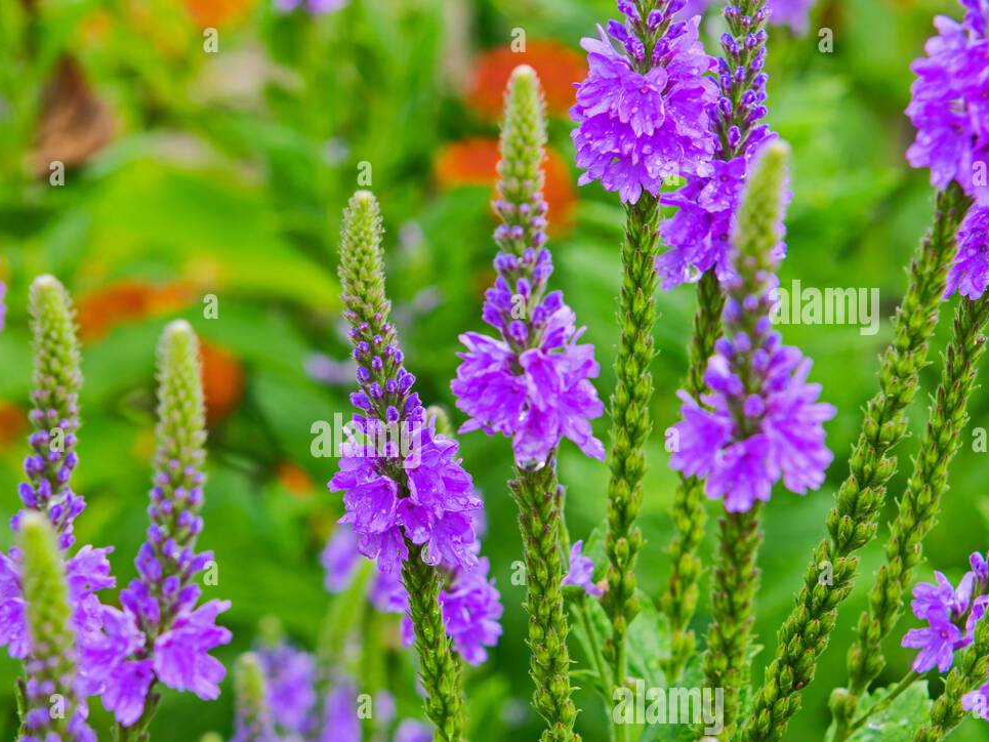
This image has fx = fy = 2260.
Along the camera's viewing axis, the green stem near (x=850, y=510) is 576 millimetres out.
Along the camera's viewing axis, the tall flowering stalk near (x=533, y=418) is 554 millimetres out.
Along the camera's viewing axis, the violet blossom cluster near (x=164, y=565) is 566 millimetres out.
